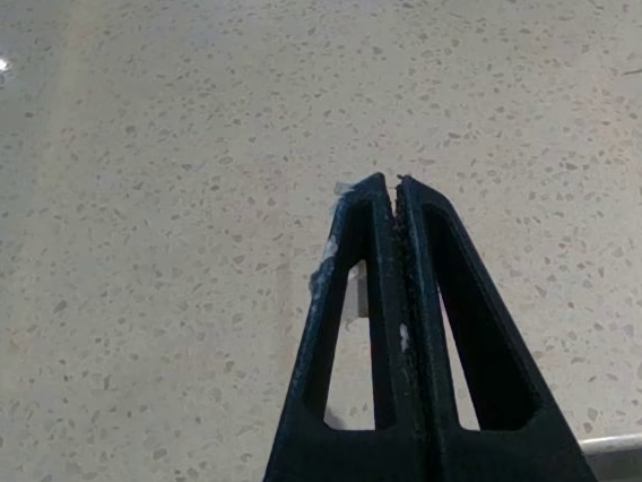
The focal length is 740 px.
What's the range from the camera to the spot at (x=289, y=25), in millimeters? 362
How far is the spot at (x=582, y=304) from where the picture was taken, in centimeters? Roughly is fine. 25
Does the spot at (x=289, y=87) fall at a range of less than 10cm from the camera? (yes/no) No
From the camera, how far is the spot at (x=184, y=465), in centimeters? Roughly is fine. 25
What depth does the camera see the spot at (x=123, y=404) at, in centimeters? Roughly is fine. 26
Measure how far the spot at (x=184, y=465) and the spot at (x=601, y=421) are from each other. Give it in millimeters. 137
